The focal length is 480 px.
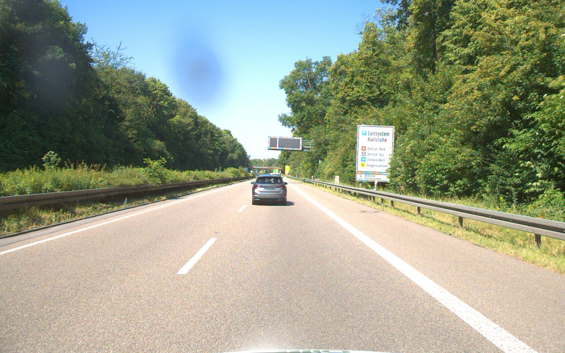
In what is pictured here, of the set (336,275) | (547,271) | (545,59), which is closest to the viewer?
(336,275)

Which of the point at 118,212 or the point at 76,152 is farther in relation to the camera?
the point at 76,152

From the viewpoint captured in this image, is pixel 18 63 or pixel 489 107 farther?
pixel 18 63

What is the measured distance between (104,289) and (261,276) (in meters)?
2.17

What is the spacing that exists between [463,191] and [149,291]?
1652 cm

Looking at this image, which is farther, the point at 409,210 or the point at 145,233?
the point at 409,210

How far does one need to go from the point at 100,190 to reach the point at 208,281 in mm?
12630

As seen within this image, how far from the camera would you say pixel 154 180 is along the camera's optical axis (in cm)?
2620

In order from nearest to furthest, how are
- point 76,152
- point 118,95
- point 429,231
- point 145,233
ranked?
point 145,233 < point 429,231 < point 76,152 < point 118,95

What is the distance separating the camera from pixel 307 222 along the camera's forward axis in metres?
14.8

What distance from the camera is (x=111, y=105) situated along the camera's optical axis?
7684cm

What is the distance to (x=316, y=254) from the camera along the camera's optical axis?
899 centimetres

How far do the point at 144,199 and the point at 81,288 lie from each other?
55.5 feet

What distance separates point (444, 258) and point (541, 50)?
9.46 m

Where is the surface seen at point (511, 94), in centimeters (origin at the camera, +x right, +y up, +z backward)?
(752, 253, -1591)

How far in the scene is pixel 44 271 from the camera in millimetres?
7321

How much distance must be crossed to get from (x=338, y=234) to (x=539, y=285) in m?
5.89

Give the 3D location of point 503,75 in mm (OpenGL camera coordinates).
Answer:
(6758, 2939, -14871)

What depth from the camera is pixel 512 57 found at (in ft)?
50.8

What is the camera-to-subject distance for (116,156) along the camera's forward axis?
233 ft

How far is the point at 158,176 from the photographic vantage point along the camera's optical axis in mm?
26501

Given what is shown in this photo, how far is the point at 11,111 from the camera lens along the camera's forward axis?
158 ft

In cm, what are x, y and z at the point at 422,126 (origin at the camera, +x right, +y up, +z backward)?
(636, 210, -2230)
